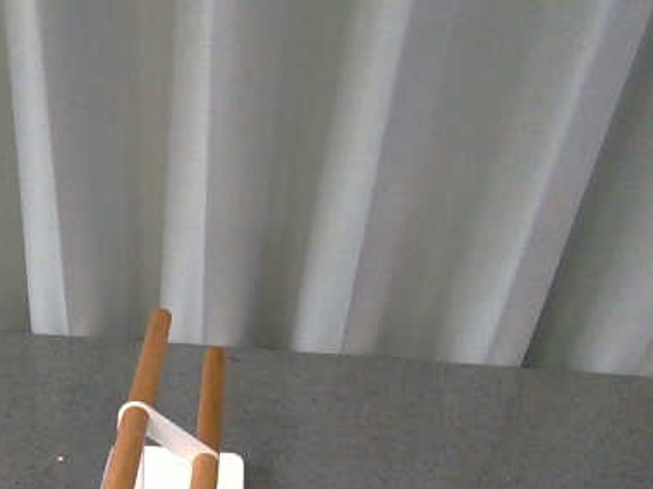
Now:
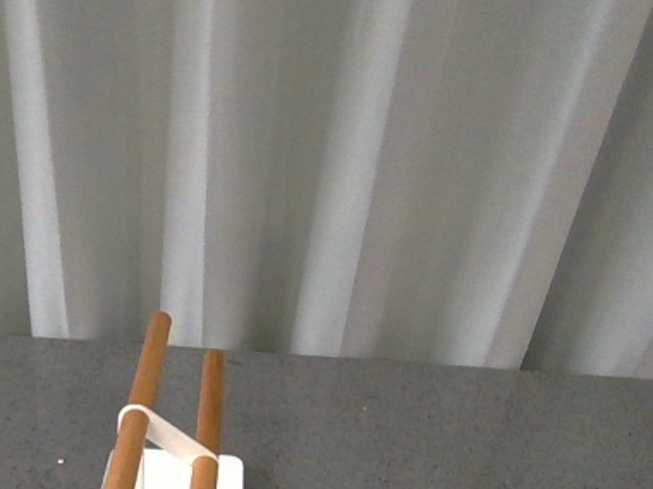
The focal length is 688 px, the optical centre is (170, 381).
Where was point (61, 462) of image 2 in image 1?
[60, 459]
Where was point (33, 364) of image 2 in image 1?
[33, 361]
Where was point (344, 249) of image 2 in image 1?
[345, 246]
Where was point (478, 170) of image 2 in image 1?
[480, 167]
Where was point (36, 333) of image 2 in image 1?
[36, 330]
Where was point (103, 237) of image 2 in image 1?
[103, 234]
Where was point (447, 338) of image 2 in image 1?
[449, 336]
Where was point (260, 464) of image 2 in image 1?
[260, 461]
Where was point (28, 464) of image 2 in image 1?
[27, 461]
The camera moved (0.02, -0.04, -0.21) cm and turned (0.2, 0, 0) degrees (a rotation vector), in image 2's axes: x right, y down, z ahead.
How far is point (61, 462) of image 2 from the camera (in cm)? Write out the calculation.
Same point in image 1: (60, 459)
Lens distortion: small
Without the rotation = (60, 459) rotated by (-0.2, 0, 0) degrees = (60, 461)
Parallax in x = 60 - 61 = -1 px, too small to triangulate
Depth ≈ 55.3 cm
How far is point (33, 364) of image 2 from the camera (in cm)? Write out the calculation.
Same point in image 1: (33, 361)
Lens distortion: small
Without the rotation = (33, 361) rotated by (-0.2, 0, 0) degrees = (33, 363)
Parallax in y = 363 - 364 = -1 px, too small to triangulate
Depth ≈ 68.9 cm
